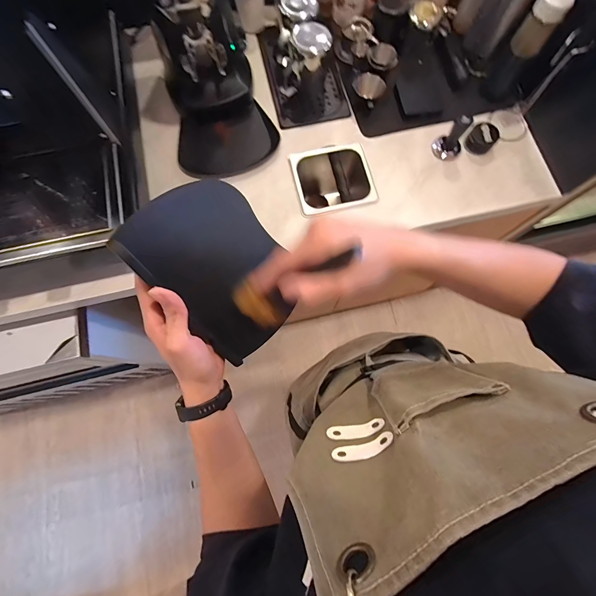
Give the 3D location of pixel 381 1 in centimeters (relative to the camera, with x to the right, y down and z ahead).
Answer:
(19.1, -68.1, 71.2)

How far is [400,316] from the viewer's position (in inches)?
58.10

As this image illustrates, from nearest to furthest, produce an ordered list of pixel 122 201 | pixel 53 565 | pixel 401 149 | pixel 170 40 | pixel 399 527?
pixel 399 527 → pixel 122 201 → pixel 170 40 → pixel 401 149 → pixel 53 565

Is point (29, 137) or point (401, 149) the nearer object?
point (29, 137)

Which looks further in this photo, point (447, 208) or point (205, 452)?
point (447, 208)

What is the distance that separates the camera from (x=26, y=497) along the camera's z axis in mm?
1284

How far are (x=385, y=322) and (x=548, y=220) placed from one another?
729 millimetres

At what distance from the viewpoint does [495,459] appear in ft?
0.688

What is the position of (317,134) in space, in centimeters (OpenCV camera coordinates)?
(4.5, -38.0, 72.1)

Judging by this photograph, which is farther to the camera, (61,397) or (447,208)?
(61,397)

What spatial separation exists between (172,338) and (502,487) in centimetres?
28.1

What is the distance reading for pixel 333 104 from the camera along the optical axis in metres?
0.741

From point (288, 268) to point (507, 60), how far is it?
0.808m

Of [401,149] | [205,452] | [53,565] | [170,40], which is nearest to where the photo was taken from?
[205,452]

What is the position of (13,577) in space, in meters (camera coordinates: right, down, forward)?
(-1.145, 1.125, 1.247)

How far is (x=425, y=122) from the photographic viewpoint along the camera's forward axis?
2.309 ft

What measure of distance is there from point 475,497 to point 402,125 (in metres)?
0.753

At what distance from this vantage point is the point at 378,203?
0.682 metres

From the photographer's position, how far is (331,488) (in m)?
0.268

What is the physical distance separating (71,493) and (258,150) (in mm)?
1536

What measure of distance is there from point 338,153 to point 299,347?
0.946 meters

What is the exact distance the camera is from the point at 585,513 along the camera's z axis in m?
0.160

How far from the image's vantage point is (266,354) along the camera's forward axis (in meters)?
1.462
